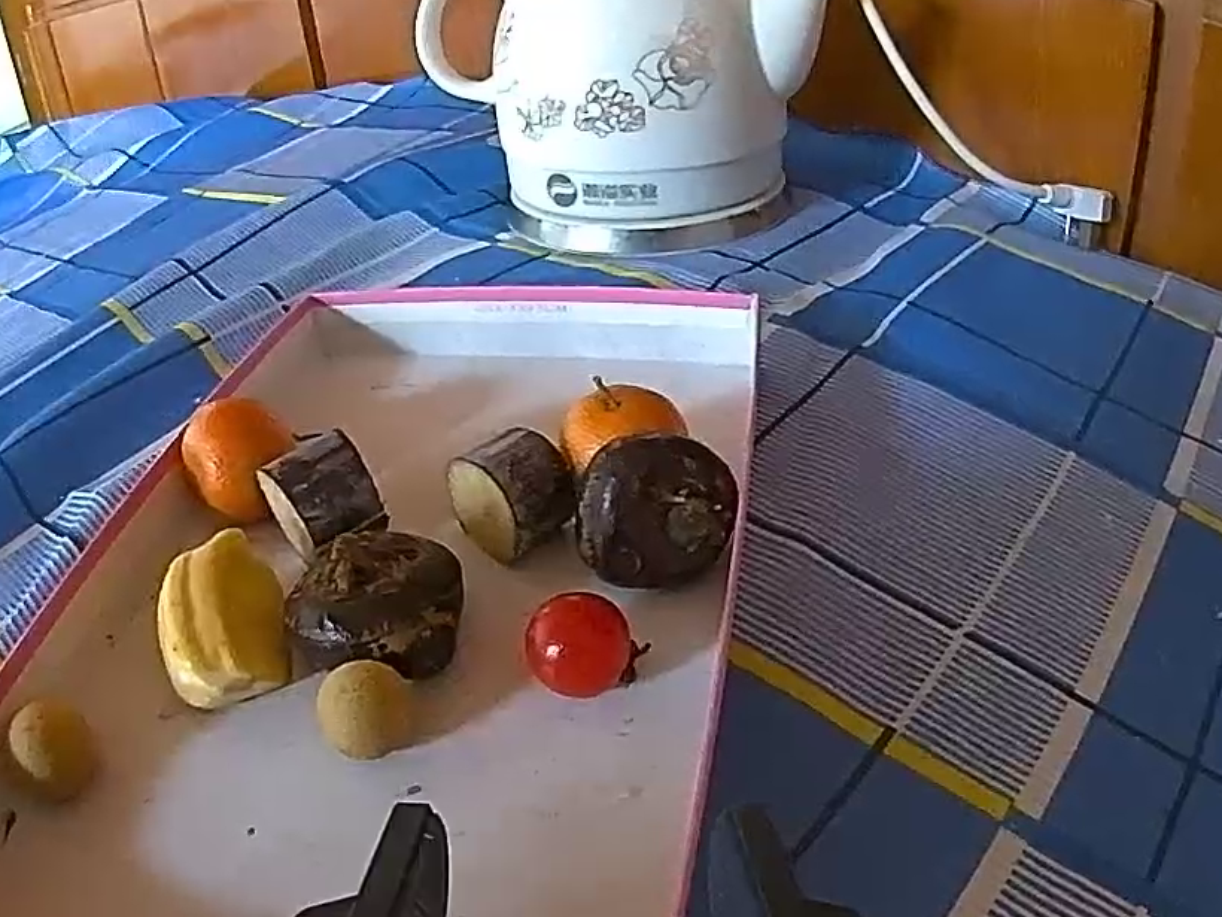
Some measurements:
A gripper closing on the red tomato needs an opening of about 3 cm.
Of the white flowered electric kettle and the red tomato, nearest the camera position is the red tomato.
